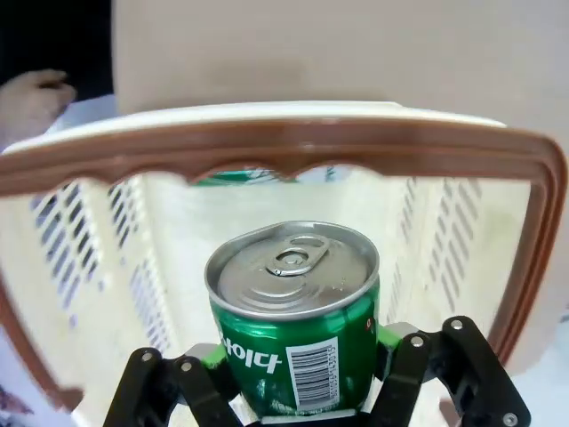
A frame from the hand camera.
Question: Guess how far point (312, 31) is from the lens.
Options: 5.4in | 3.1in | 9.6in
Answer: 9.6in

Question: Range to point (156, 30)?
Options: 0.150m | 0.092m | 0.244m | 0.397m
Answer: 0.244m

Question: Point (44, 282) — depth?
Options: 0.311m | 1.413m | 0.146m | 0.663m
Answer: 0.146m

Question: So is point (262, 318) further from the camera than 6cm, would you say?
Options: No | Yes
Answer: Yes

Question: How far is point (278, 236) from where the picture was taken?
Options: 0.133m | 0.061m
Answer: 0.133m

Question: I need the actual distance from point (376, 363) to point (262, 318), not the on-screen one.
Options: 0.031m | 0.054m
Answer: 0.054m

